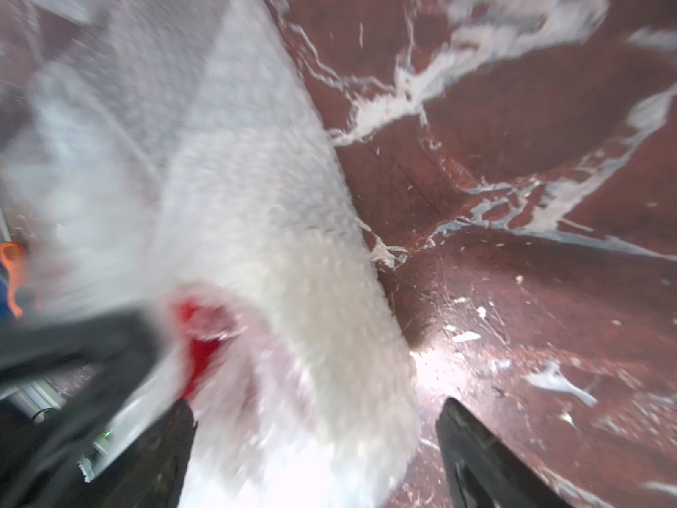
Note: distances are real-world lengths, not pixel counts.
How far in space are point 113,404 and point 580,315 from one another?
0.171m

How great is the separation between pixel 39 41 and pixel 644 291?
0.438 m

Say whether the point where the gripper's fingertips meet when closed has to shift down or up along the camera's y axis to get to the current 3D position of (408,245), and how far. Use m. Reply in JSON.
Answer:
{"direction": "up", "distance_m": 0.054}

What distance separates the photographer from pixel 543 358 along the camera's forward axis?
138 mm

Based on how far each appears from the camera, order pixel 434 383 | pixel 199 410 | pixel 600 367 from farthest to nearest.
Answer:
pixel 434 383 > pixel 600 367 > pixel 199 410

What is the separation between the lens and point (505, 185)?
12.8 cm

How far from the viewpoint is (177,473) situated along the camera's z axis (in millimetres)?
82

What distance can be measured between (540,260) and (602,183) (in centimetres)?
3.3

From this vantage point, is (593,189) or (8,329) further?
(593,189)

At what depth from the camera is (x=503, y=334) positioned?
0.142m

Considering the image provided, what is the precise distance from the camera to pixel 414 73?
0.130 metres

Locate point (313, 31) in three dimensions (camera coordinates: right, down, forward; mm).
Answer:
(-13, -105, 142)

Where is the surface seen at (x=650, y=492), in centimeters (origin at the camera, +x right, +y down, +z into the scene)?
(13.1, 9.4, 13.5)

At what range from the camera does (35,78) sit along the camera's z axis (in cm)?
24.0

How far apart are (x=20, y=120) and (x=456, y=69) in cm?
41.0

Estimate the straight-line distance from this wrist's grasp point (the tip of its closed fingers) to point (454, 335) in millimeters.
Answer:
86

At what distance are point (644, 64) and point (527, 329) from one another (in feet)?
0.324

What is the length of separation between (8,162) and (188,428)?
422 mm

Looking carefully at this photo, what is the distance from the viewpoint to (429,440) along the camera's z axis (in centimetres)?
16.9

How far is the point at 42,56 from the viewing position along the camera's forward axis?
229mm

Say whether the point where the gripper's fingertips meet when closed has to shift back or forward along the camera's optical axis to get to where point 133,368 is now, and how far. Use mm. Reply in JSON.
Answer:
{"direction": "back", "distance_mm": 25}

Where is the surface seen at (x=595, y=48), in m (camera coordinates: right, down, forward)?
(0.091, -0.068, 0.109)

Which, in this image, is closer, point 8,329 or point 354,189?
point 8,329

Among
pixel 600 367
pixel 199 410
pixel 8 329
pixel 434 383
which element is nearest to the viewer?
pixel 8 329

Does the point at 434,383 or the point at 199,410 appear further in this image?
the point at 434,383

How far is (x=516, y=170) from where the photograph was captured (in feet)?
0.412

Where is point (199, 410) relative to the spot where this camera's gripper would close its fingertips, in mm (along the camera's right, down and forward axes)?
(-43, 4, 6)
